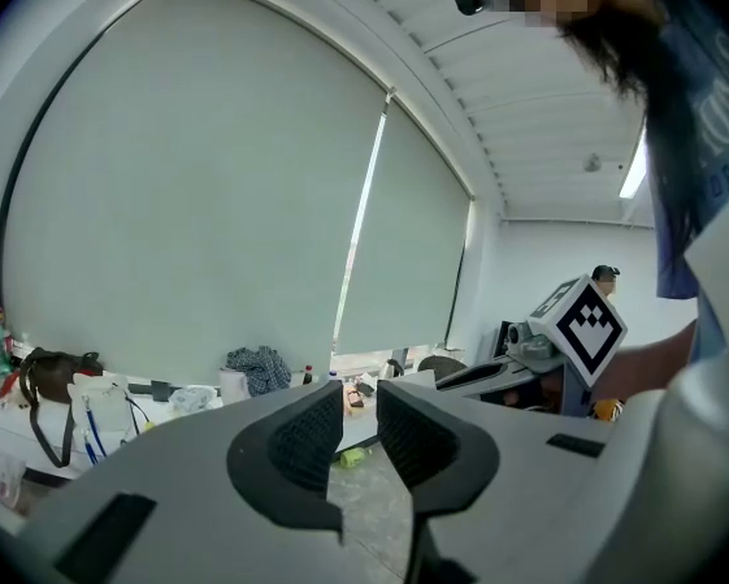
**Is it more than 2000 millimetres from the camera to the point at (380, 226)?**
no

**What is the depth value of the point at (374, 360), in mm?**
1464 millimetres

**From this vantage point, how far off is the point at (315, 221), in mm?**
905 millimetres

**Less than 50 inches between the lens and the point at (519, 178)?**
no

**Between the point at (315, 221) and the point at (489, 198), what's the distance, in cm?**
246.1 centimetres

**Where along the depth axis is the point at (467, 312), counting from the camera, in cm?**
219.5 centimetres

